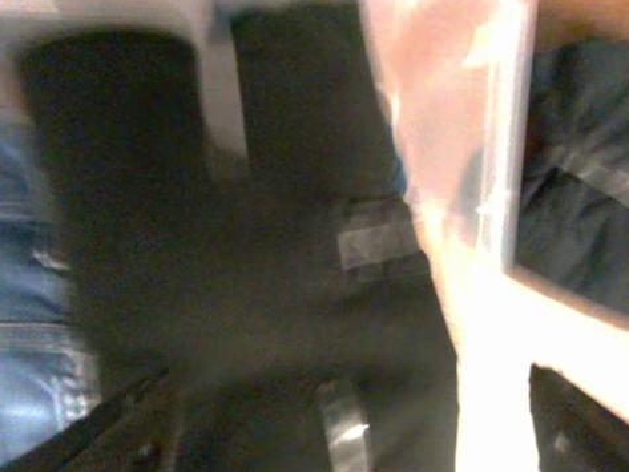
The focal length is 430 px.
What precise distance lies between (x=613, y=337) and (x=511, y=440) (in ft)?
0.343

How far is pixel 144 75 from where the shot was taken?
0.466 feet

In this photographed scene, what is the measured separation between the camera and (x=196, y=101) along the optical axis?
14.2cm

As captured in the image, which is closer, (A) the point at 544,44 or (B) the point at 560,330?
(A) the point at 544,44

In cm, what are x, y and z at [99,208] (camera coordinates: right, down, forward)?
(-6.9, -0.9, 14.1)

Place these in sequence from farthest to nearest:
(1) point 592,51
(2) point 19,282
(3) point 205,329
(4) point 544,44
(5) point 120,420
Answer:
(4) point 544,44
(1) point 592,51
(2) point 19,282
(3) point 205,329
(5) point 120,420

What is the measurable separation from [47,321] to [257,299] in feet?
0.292

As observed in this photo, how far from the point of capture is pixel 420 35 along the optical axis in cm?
26.6

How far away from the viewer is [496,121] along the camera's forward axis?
272mm

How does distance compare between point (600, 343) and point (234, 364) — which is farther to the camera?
point (600, 343)

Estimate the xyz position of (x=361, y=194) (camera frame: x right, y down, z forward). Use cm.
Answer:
(1.6, -1.4, 14.5)

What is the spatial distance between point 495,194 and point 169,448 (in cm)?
24.9

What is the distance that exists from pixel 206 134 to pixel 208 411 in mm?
88

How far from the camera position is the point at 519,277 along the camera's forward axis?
288 millimetres

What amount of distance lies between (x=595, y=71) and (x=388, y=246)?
0.618ft

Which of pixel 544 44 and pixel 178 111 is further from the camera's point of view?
pixel 544 44

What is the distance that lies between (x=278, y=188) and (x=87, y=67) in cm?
7.3

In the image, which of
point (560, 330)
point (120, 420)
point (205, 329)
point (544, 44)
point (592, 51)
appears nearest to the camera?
point (120, 420)

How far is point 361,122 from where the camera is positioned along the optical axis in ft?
0.485

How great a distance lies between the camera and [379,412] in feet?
0.480

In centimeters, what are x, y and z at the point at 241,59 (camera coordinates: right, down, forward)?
(-2.4, -6.0, 14.6)

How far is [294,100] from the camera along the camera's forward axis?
0.145m

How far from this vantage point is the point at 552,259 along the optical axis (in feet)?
0.842
